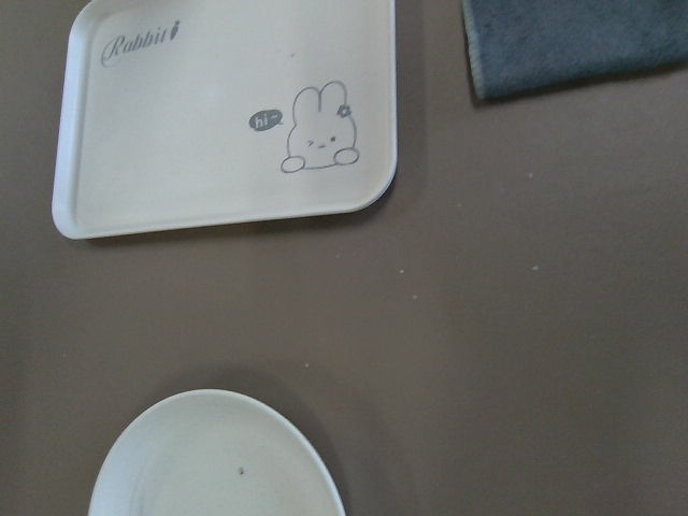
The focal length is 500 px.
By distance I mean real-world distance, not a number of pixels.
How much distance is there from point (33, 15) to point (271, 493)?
0.51 metres

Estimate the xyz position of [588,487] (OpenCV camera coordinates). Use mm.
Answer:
(130, 123, 264)

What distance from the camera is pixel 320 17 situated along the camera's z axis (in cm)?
36.8

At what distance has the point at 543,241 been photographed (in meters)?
0.29

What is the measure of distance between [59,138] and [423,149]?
1.077 ft

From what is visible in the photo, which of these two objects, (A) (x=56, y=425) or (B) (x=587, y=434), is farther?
(A) (x=56, y=425)

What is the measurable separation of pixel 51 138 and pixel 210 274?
23.0 cm

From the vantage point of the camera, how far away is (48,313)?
431 millimetres

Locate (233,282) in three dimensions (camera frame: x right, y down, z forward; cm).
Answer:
(-8.2, 1.9, 36.6)

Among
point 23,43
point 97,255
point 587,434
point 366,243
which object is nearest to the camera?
point 587,434

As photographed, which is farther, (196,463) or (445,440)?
(196,463)

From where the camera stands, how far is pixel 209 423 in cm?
34.3

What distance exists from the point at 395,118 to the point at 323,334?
5.93 inches

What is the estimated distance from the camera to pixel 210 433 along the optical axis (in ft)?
1.14

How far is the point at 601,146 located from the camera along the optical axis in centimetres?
28.5

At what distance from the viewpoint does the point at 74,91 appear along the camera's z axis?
450 millimetres

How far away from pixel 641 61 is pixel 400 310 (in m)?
0.20

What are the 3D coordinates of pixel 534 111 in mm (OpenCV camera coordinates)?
(115, -88, 302)

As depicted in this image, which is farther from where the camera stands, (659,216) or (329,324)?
(329,324)

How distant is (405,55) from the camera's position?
34.0 centimetres

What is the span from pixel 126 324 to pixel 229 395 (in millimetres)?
132

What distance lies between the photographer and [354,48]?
0.35 metres

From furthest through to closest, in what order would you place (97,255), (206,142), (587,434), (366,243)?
(97,255), (206,142), (366,243), (587,434)
